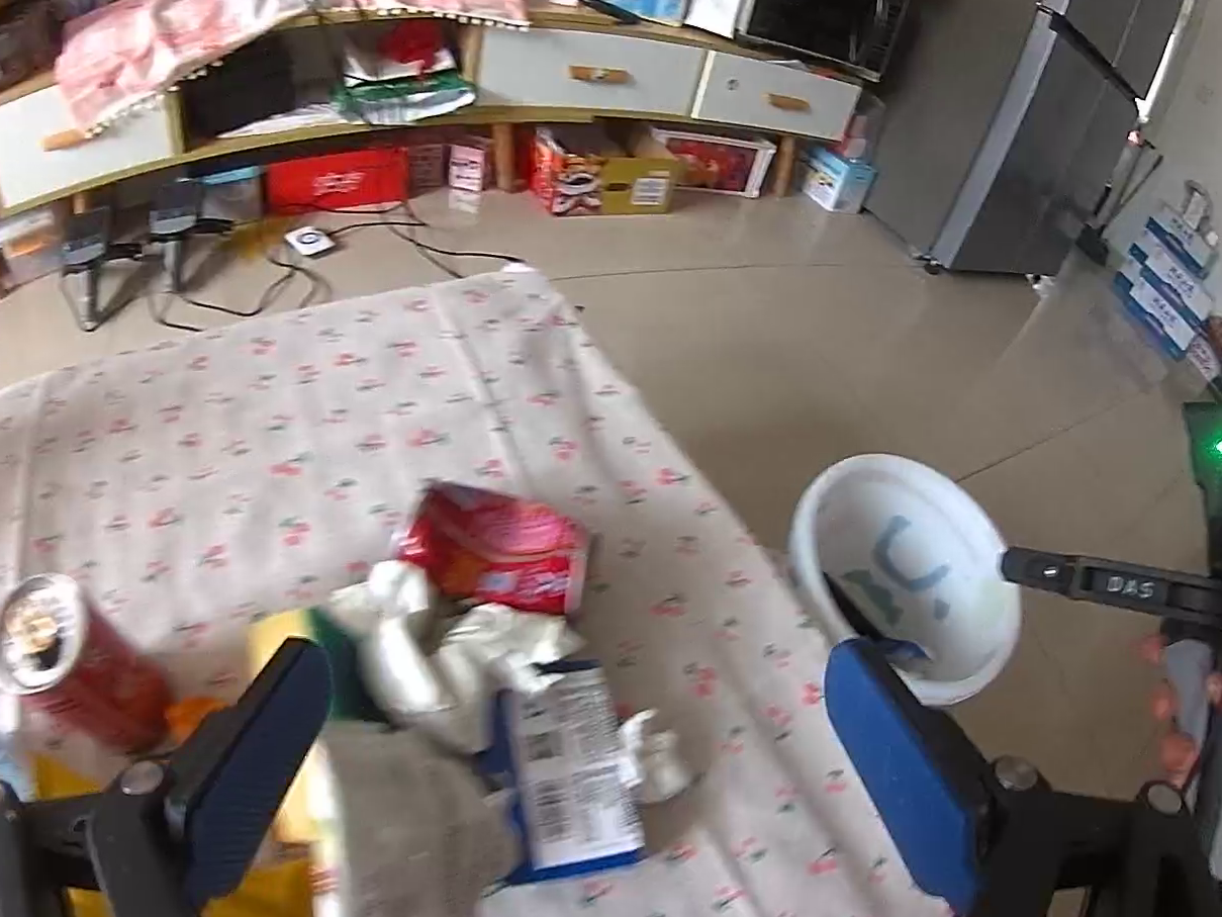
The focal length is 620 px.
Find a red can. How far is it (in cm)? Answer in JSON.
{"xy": [72, 656], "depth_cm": 15.4}
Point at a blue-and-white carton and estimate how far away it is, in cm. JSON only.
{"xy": [576, 774], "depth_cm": 22.1}
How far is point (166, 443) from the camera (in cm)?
30.8
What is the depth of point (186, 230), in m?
0.830
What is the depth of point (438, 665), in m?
0.217
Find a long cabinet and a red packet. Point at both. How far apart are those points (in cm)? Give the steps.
Long cabinet: at (398, 102), depth ≈ 88.9 cm
Red packet: at (494, 547), depth ≈ 27.6 cm
Difference across the image ≈ 71.2 cm
Depth difference = 88.9 - 27.6 = 61.3 cm
Total distance = sqrt(difference across the image^2 + depth difference^2) = sqrt(71.2^2 + 61.3^2) = 94.0 cm
